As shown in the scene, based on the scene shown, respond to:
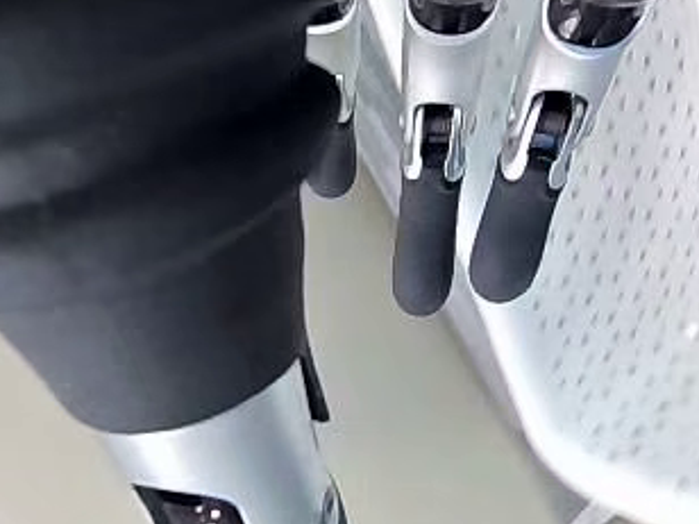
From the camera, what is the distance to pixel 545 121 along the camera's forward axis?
0.133 meters

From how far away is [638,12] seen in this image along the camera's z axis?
0.379 ft

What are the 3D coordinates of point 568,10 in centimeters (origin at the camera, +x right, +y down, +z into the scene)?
(3.6, -4.1, 11.8)

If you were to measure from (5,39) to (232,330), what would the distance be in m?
0.030

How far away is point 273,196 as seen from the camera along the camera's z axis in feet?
0.200

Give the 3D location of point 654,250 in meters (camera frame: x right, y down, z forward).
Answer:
(0.121, -0.004, 0.279)

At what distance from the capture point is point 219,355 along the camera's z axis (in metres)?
0.064

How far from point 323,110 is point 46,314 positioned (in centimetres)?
3.0

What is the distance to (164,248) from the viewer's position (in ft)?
0.182

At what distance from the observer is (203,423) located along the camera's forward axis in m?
0.066

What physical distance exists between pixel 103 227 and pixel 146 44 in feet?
0.046

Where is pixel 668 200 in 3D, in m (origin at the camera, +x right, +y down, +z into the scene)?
(0.124, -0.023, 0.277)

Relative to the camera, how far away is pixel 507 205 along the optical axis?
0.479 ft

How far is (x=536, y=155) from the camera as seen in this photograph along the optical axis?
0.137 metres

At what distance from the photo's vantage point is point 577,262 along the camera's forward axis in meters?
0.265

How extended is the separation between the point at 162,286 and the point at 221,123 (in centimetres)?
1.4

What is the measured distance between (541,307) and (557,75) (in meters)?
0.148

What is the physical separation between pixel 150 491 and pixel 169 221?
33 millimetres
